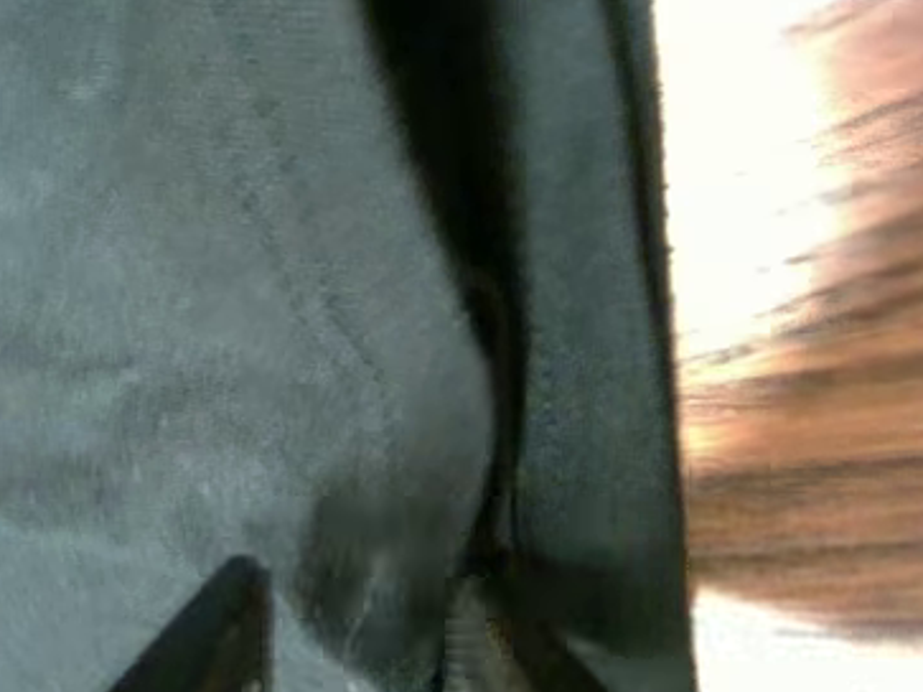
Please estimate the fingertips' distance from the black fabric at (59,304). 63 millimetres
